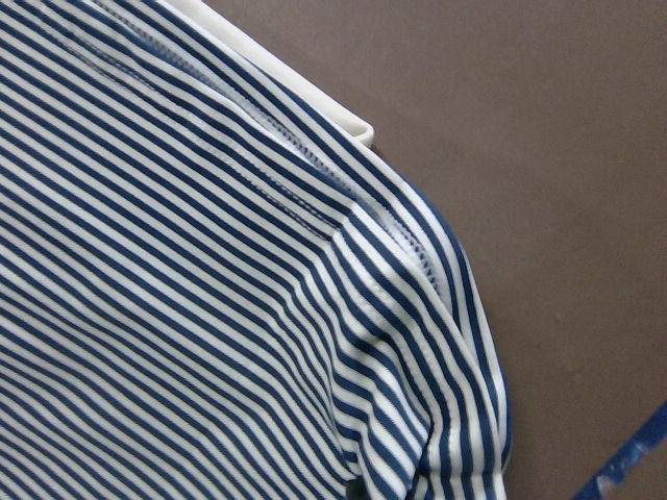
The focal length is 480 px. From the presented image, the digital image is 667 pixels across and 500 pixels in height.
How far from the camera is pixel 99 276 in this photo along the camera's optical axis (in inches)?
7.91

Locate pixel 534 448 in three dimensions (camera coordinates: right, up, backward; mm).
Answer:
(84, -85, -204)

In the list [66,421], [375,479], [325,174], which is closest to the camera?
[375,479]

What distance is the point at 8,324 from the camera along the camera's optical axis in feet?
0.676

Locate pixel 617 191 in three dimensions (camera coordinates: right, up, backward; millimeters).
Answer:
(114, 23, -195)

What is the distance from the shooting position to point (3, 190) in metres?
0.202

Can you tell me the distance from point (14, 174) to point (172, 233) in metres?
0.072

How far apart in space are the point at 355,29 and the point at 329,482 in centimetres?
18.4

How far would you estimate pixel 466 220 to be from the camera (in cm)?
19.4

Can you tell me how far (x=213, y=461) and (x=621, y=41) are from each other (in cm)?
24.1

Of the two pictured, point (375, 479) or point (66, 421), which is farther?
point (66, 421)

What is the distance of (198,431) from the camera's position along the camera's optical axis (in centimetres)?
21.1

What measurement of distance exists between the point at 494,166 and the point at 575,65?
0.050 m

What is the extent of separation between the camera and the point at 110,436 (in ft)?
0.694

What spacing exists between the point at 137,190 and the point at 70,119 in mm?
41

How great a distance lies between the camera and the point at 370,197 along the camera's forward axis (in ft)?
0.618

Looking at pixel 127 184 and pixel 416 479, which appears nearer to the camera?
pixel 416 479

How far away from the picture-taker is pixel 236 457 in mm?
209

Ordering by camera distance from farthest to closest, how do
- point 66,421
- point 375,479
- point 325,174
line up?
point 66,421 > point 325,174 > point 375,479

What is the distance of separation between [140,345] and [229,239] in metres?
0.060

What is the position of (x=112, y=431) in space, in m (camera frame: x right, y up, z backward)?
(-0.098, -0.080, -0.211)

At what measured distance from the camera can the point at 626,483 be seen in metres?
0.203

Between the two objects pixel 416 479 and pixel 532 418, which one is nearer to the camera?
pixel 416 479
